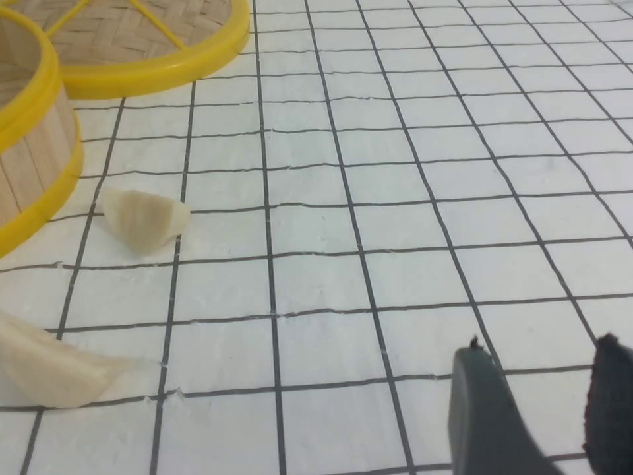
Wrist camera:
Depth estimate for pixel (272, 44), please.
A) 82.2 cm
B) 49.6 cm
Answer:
B) 49.6 cm
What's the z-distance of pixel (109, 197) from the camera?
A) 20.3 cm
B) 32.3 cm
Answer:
B) 32.3 cm
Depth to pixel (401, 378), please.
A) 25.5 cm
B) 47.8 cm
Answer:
A) 25.5 cm
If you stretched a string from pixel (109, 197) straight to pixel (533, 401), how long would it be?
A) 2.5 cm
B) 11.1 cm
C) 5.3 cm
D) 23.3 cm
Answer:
D) 23.3 cm
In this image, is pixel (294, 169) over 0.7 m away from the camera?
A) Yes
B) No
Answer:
B) No
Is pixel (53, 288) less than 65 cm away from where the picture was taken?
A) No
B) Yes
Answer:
B) Yes
